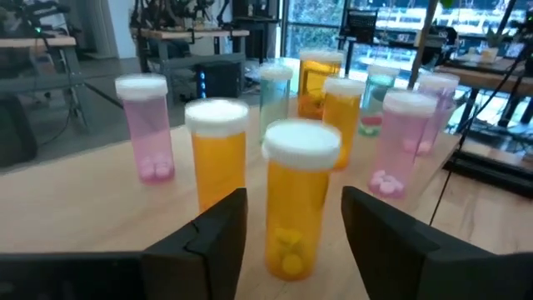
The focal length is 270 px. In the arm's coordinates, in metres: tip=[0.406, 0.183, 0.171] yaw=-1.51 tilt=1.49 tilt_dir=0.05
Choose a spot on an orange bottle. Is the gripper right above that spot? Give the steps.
Orange bottle: at (297, 197)
Going straight down, the gripper lands at: (294, 199)
Offset right in the picture ~ -0.001 m
Offset up in the picture ~ -0.009 m
Picture right, in the arm's axes = (cos(yaw), sin(yaw)) = (cos(-1.51), sin(-1.51)) = (0.061, -0.998)
Picture up, in the arm's axes = (-sin(yaw), cos(yaw)) = (0.998, 0.061)
Move = offset right * picture right + offset up * picture up = -0.001 * (0.061, -0.998) + (-0.009) * (0.998, 0.061) = (-0.009, 0.000) m
Goal = tip + move = (0.406, 0.183) + (-0.009, 0.000) = (0.397, 0.183) m
Distance to move = sqrt((-0.009)**2 + 0.000**2) = 0.009 m
Lined up (within 0.02 m)? 0.009 < 0.02, so yes
